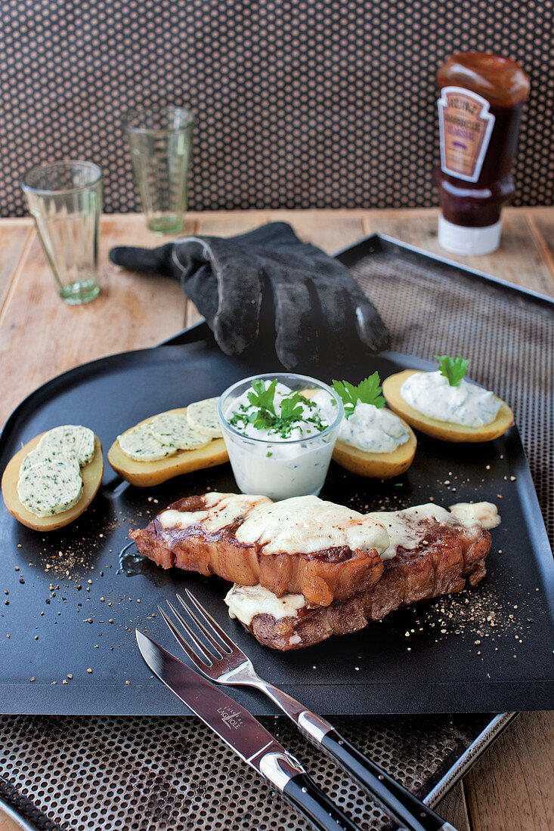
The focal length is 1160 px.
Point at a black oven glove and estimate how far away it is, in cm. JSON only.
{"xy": [267, 294], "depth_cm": 90.4}
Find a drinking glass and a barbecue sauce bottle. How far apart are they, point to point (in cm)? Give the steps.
Drinking glass: pixel (68, 223), depth ≈ 96.8 cm
Barbecue sauce bottle: pixel (477, 147), depth ≈ 100.1 cm
Offset across the image ≈ 35.3 cm
Depth offset = 100.1 - 96.8 = 3.3 cm
Straight-line distance = √(offset across the image² + depth offset²) = √(35.3² + 3.3²) = 35.5 cm
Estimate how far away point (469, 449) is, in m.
0.79
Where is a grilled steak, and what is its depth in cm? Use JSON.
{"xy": [395, 588], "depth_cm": 65.5}
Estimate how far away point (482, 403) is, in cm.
79.0
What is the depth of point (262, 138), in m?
1.14
